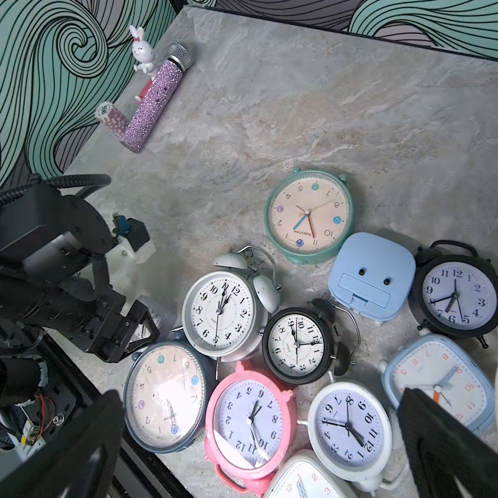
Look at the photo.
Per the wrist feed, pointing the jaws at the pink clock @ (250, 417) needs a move down.
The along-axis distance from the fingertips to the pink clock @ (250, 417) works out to 5.9 inches.
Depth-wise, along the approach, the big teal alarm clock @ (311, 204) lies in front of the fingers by 12.4 inches.
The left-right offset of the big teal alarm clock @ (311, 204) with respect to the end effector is 2.9 inches to the right.
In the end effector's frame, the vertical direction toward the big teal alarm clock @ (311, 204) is down.
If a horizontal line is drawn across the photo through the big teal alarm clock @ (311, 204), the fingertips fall below it.
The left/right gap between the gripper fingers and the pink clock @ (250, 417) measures 0.4 inches to the left.
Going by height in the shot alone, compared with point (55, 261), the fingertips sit lower.
